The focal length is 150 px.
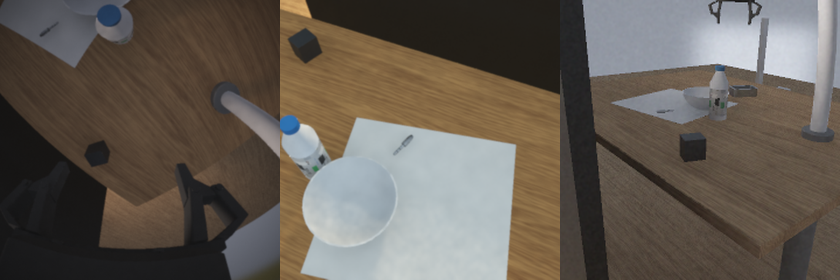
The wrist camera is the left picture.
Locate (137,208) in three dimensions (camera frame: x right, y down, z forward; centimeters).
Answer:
(-2.9, 93.1, 193.6)

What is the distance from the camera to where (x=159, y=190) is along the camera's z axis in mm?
557

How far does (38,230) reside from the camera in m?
0.05

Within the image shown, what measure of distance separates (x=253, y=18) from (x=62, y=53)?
1.704 feet

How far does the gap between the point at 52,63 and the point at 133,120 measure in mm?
262

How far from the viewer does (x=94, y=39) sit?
28.9cm

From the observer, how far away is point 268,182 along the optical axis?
189.5 centimetres

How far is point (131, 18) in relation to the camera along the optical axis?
0.18m

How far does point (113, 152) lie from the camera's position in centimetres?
45.8

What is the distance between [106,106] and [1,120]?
1.898ft

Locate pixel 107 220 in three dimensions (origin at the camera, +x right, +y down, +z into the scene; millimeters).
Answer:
(-496, 1243, 2111)

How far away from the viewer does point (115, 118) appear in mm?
398

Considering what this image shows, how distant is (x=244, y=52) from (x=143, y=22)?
0.28 meters

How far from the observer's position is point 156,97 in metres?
0.37

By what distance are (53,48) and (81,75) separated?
106mm

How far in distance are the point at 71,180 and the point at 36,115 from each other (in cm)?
43.6

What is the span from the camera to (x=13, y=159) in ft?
1.60

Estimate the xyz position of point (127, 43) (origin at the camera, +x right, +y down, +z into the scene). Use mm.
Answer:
(-27, -219, 299)
